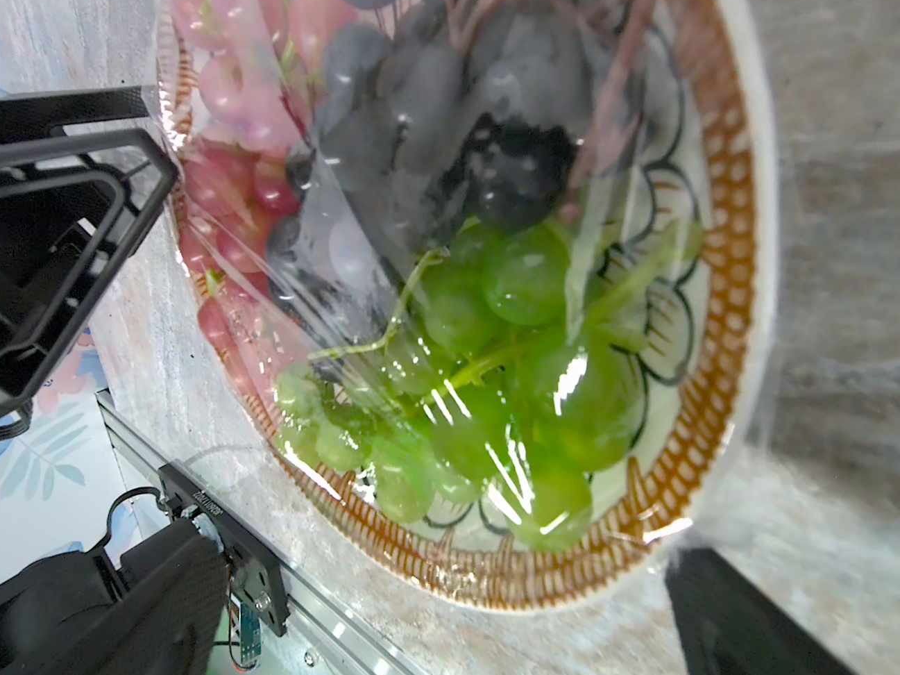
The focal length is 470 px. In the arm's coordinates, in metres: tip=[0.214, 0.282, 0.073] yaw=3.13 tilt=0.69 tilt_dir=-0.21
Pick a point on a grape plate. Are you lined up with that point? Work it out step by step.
Grape plate: pixel (737, 189)
Where the gripper would land if it went straight down: (506, 509)
Error right in the image ~ 0.032 m
Error up in the image ~ 0.069 m
Image right, in the arm's axes = (cos(yaw), sin(yaw)) = (cos(3.13), sin(3.13)) = (-1.000, 0.012)
Image up, in the arm's axes = (-sin(yaw), cos(yaw)) = (-0.012, -1.000)
Move = error right * image right + error up * image up = 0.032 * (-1.000, 0.012) + 0.069 * (-0.012, -1.000) = (-0.033, -0.069) m
Goal = tip + move = (0.214, 0.282) + (-0.033, -0.069) = (0.181, 0.213) m
Distance to move = sqrt((-0.033)**2 + (-0.069)**2) = 0.076 m
Lined up (within 0.02 m)? 0.076 >= 0.02, so no
